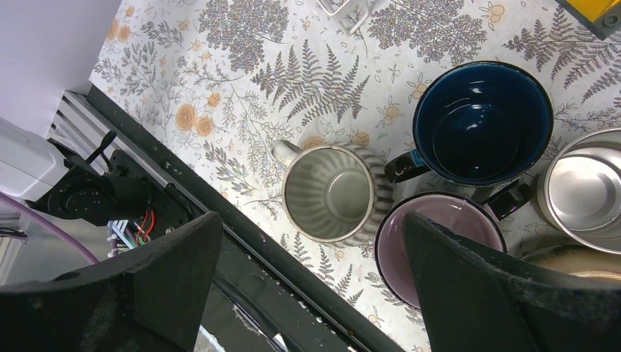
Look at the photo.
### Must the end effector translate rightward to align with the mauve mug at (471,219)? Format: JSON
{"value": true}

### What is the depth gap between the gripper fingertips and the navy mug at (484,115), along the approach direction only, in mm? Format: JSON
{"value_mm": 148}

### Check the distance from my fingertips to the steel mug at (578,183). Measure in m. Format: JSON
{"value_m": 0.251}

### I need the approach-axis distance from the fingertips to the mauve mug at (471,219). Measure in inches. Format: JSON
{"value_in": 1.6}

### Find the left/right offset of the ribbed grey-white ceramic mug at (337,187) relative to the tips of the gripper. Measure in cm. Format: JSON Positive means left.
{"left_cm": -2.7}

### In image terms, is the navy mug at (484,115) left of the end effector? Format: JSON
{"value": false}

